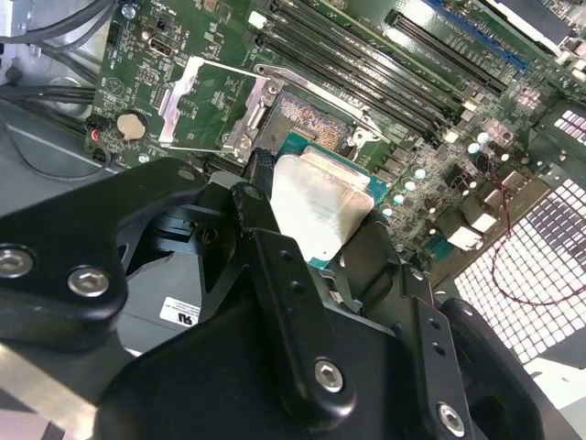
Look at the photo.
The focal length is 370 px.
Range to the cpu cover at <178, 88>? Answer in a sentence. Measured from the camera, the cpu cover at <178, 88> is 0.205 metres away.
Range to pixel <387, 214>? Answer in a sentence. Measured from the camera, pixel <387, 214> is 0.299 metres away.
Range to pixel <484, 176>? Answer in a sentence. Measured from the camera, pixel <484, 176> is 0.284 metres away.
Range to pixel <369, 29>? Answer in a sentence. Measured from the camera, pixel <369, 29> is 0.227 metres away.
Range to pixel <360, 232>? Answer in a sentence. Measured from the camera, pixel <360, 232> is 0.149 metres away.
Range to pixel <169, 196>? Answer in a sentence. Measured from the camera, pixel <169, 196> is 0.092 metres away.
